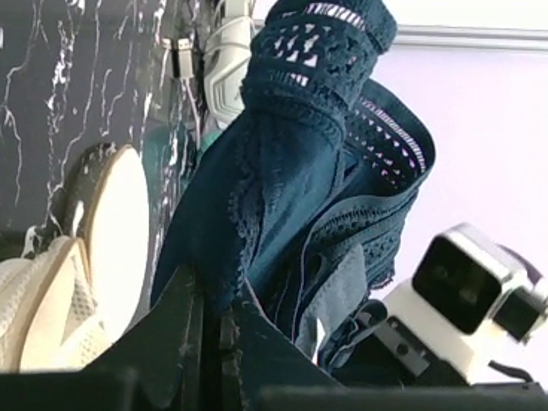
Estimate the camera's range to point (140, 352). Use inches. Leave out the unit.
3.3
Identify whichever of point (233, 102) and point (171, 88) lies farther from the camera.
point (233, 102)
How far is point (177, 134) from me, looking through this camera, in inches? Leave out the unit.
27.2
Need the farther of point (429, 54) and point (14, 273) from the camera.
point (429, 54)
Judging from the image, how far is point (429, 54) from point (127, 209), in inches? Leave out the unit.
29.0
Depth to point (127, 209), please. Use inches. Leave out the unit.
19.2
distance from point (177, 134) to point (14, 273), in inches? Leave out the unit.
16.1
